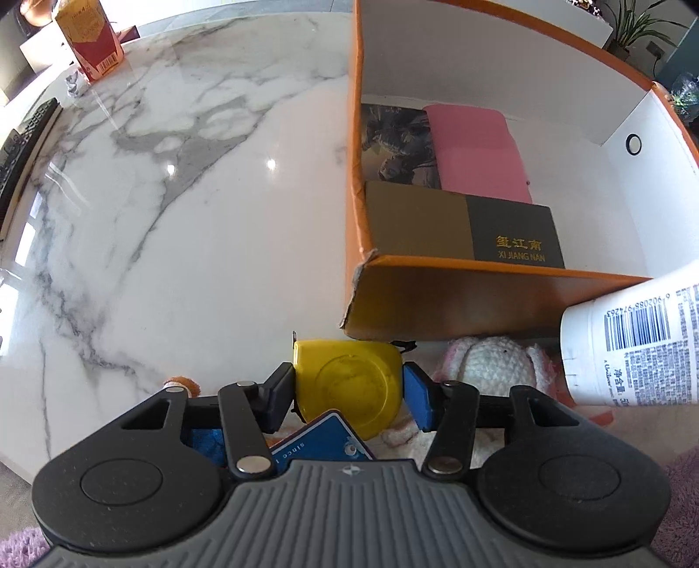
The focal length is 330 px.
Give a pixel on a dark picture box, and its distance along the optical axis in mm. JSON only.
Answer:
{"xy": [395, 148], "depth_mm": 177}

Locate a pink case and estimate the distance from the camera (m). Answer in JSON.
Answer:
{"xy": [475, 153], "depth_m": 0.183}

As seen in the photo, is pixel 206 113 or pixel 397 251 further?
pixel 206 113

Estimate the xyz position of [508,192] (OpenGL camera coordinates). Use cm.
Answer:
(9.6, 7.1, -17.7)

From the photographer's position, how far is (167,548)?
3.6 centimetres

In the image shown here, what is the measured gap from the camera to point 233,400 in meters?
0.092

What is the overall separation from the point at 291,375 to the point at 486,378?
0.282 feet

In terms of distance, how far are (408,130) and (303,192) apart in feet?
0.255

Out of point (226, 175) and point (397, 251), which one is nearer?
point (397, 251)

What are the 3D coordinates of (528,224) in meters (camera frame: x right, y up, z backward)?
(0.099, 0.046, -0.161)

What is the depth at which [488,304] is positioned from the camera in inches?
4.12

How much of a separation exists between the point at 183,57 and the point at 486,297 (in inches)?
14.29

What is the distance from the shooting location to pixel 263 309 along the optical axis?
0.178 m

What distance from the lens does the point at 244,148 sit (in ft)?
0.663

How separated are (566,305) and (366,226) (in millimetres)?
86

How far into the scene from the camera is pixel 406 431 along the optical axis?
0.495 ft

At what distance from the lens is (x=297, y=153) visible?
0.203m

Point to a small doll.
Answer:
[181,385]

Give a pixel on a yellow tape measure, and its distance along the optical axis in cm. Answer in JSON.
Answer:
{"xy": [349, 385], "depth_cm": 13.7}

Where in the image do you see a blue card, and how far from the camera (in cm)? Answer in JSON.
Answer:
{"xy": [315, 441], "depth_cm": 12.1}

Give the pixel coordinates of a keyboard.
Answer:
(26,140)

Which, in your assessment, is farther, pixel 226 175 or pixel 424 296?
pixel 226 175

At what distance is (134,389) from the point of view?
160 mm
